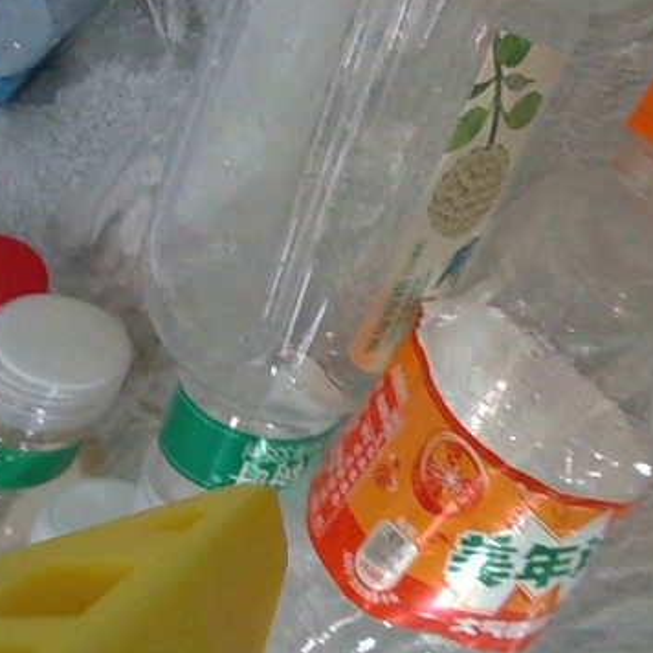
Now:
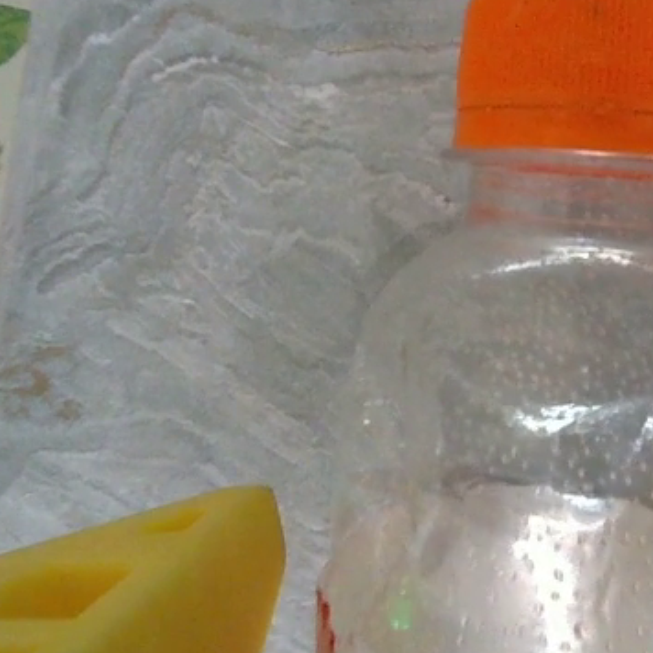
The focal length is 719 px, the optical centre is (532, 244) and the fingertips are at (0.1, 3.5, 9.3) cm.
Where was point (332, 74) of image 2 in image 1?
[636, 34]
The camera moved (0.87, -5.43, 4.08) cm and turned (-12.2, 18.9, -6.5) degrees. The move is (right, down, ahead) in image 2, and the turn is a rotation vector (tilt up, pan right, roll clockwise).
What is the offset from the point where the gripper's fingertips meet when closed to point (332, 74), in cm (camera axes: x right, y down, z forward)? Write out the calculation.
In image 1: (636, 34)
Lens distortion: small
Without the rotation = (636, 34) rotated by (12.2, -18.9, 6.5) degrees = (430, -147)
Parallax in y = -147 − 74 = -221 px
Pixels from centre = -147 − 244 = -391 px
Depth = (focal length × move down − pixels from centre × move ahead) ÷ parallax = (719 × (-5.43) − (-391) × 4.08) ÷ (-221) = (-3904.17 − (-1595.28)) ÷ (-221) = -2308.89 ÷ (-221) = 10.4 cm
Right of the camera = (x − centre x) × depth ÷ focal length = (332 − 532) × 10.4 ÷ 719 = -2.9 cm
Down from the camera = (y − centre y) × depth ÷ focal length = (74 − 244) × 10.4 ÷ 719 = -2.5 cm
From the fingertips = (right, down, depth) − fingertips = (-2.9, -2.5, 10.4) − (0.1, 3.5, 9.3) = (-3.0, -6.0, 1.1) cm
Would closing now pinch that exact spot? no
